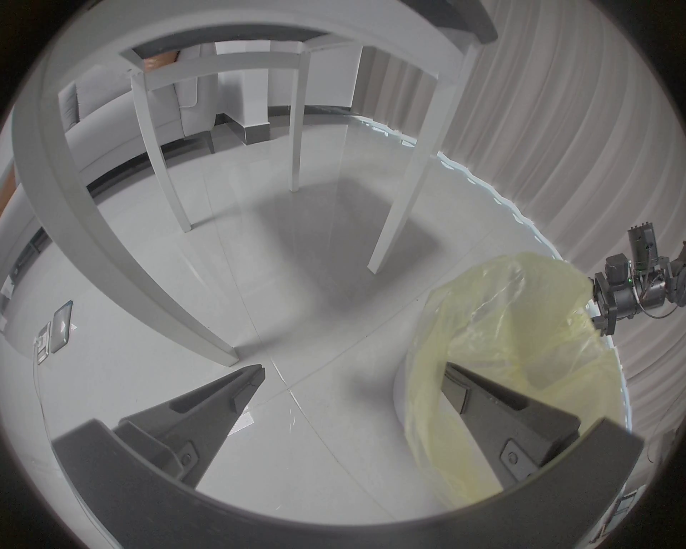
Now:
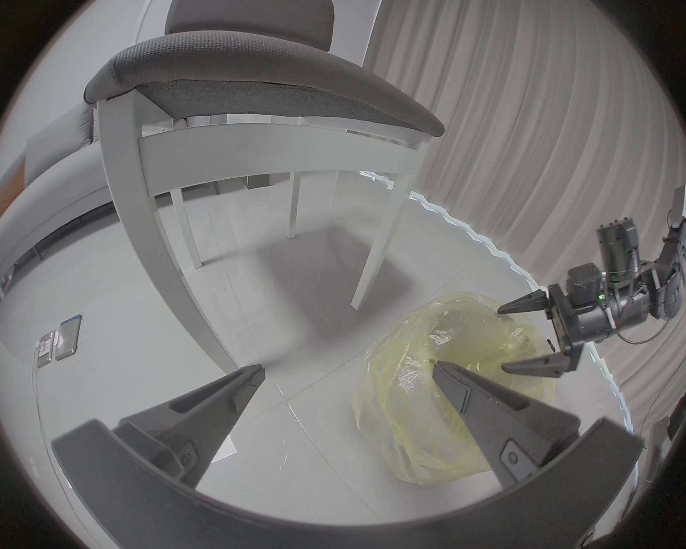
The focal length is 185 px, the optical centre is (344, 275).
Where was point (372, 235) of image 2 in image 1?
[390, 188]
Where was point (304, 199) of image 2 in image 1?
[310, 152]
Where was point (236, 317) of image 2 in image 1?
[229, 285]
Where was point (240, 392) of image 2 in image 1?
on the gripper
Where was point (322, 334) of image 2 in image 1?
[333, 303]
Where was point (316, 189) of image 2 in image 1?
[323, 142]
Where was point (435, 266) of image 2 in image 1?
[460, 227]
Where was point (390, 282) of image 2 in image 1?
[413, 243]
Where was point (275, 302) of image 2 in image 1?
[275, 266]
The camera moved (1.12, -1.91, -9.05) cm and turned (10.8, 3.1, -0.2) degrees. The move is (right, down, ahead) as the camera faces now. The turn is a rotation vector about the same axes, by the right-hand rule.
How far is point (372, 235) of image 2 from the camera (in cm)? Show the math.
Same point in image 1: (390, 188)
Lens distortion: too large to triangulate
Depth ≈ 81.9 cm
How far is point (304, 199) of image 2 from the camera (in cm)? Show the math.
Same point in image 1: (310, 152)
Lens distortion: too large to triangulate
Depth ≈ 94.8 cm
